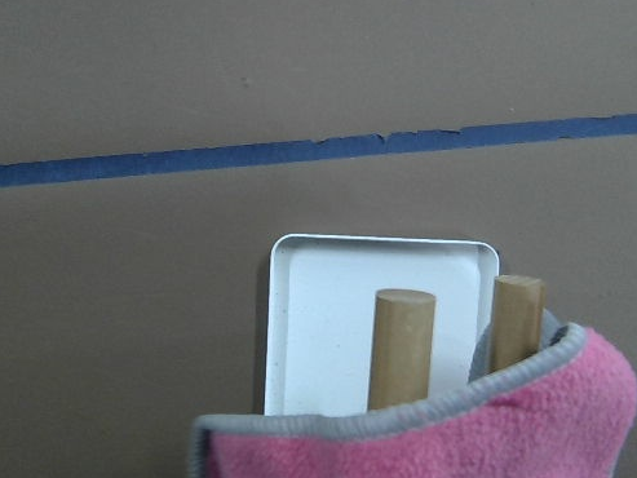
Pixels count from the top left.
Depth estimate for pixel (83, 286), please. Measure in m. about 0.276 m
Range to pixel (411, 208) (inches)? about 11.1 in
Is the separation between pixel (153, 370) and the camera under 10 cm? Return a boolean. false
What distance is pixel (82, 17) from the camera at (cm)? about 26.5 cm
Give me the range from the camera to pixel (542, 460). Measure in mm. about 134 mm
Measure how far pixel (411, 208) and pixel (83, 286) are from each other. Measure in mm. about 153 mm
